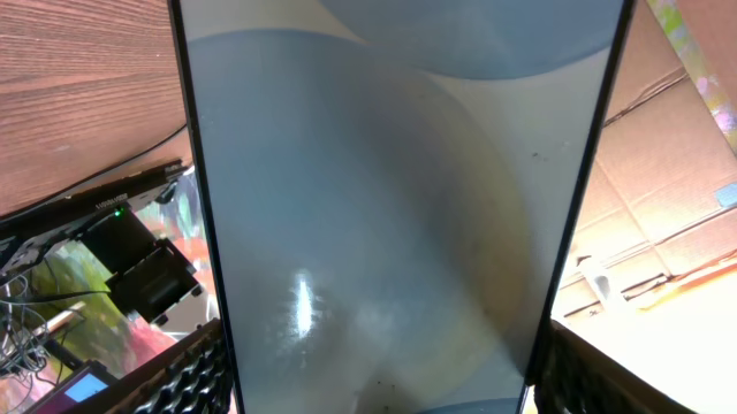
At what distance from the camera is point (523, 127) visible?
7.0 centimetres

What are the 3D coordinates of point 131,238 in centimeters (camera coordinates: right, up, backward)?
(-27.6, -3.6, -43.2)

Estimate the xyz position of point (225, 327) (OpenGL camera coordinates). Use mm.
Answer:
(-33, -27, -85)

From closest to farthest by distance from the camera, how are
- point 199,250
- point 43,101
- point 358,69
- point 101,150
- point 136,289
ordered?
point 358,69 < point 43,101 < point 101,150 < point 136,289 < point 199,250

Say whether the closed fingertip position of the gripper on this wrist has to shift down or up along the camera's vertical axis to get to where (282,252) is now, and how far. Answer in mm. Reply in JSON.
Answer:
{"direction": "up", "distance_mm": 24}

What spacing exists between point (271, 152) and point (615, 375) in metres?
0.073

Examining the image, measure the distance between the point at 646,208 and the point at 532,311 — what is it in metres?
0.944

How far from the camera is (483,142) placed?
71 millimetres

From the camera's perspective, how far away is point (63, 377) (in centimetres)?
133.6

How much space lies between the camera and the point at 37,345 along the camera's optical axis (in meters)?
1.156

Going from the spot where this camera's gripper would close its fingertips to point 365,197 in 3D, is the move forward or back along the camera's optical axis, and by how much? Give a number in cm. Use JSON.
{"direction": "back", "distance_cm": 2.0}

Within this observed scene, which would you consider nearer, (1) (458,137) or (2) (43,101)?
(1) (458,137)

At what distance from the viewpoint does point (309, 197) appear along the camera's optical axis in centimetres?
7.5

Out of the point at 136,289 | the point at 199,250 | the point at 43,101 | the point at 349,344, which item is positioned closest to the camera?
the point at 349,344

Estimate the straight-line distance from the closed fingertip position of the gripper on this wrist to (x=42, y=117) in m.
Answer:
0.296

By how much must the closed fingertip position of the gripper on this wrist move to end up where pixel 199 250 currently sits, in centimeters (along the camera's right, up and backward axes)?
(-53.3, -10.0, -107.9)

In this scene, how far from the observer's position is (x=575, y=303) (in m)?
0.949

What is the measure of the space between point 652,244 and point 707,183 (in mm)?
164

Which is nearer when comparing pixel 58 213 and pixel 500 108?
pixel 500 108

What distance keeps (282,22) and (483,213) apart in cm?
5.2

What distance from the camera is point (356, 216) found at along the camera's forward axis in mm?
76

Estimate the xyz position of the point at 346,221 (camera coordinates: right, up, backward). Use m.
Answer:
(-0.005, -0.003, -0.077)

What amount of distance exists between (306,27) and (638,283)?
105.9 cm

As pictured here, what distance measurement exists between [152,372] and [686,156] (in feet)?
3.317

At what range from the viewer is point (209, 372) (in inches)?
3.12

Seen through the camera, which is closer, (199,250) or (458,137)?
(458,137)

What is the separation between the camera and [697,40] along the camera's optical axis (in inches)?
27.99
